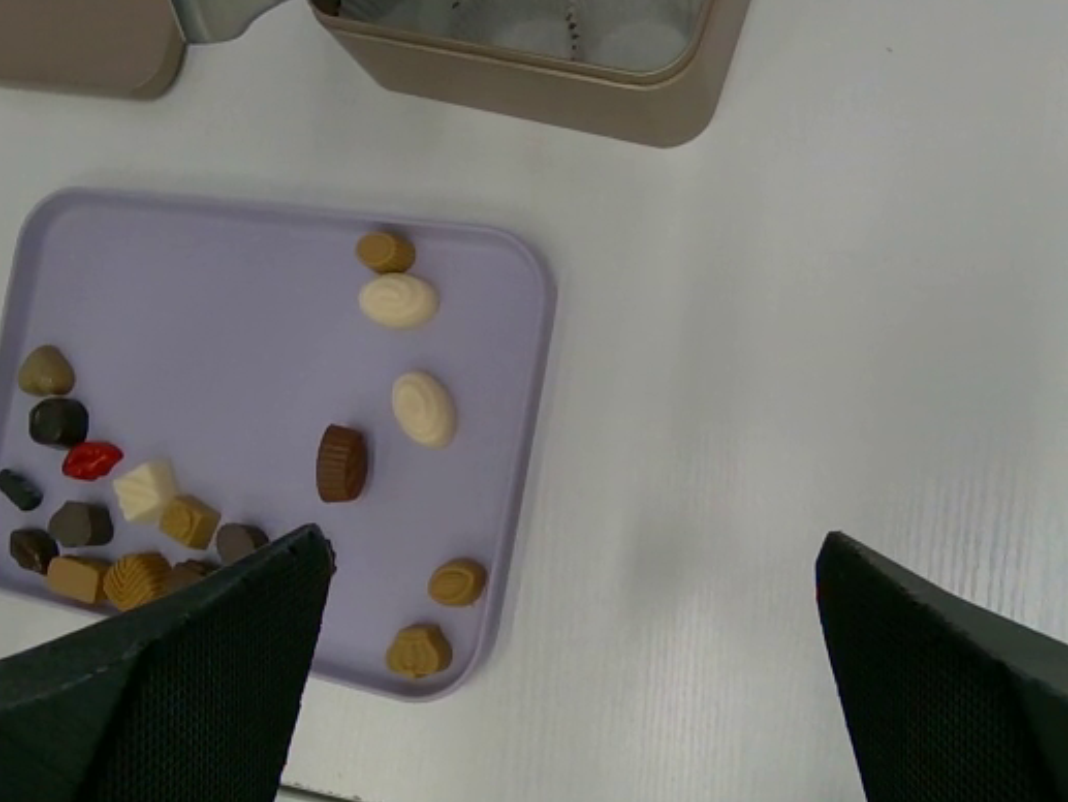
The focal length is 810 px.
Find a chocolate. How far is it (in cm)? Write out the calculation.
Location: (341, 461)
Edge pixels: (342, 426), (342, 501)
Apparent size = 501 - 426 = 75 px
Real size ~ 3.4 cm
Distance = focal length * real size / apparent size = 810 * 3.4 / 75 = 36.7 cm
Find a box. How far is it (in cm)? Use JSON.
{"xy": [540, 83], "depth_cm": 34.7}
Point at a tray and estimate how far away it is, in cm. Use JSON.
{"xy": [230, 348], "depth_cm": 41.1}
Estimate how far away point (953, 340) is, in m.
0.330
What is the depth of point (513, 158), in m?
0.384
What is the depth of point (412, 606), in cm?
37.5
